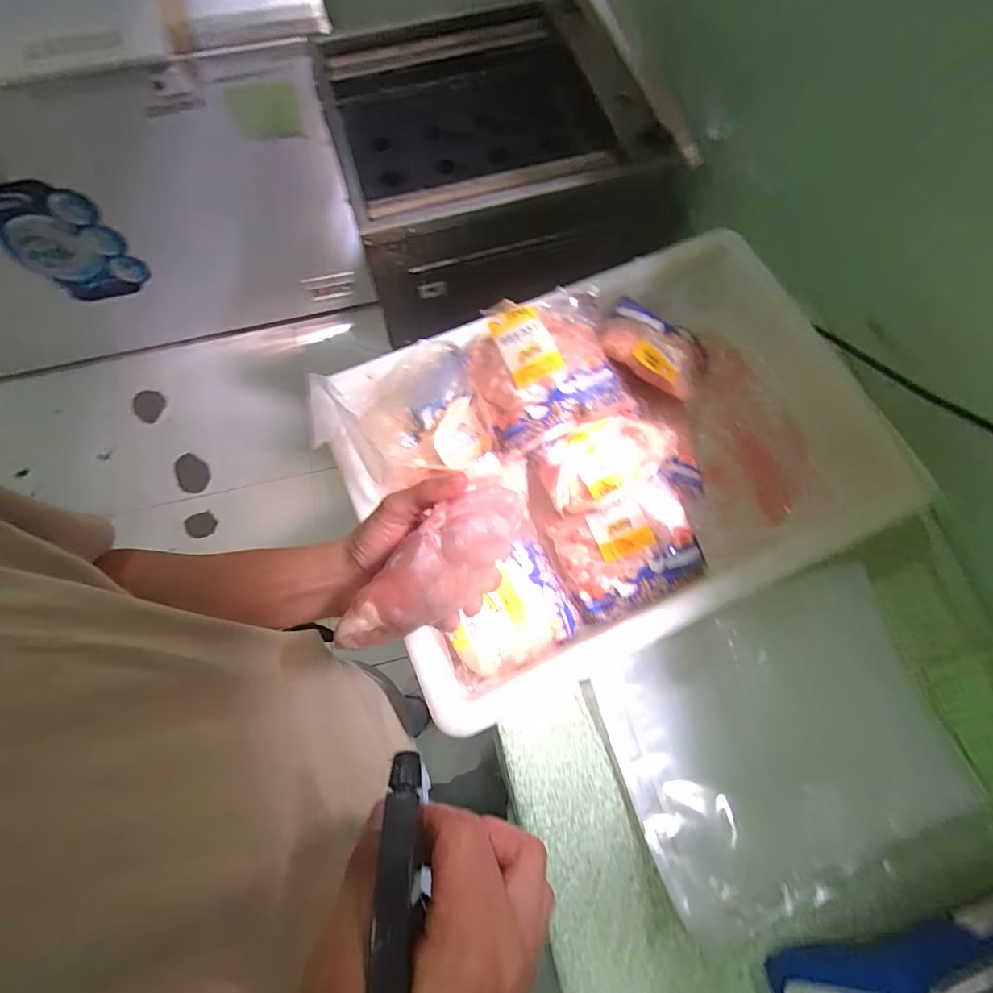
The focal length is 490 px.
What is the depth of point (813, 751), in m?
0.495
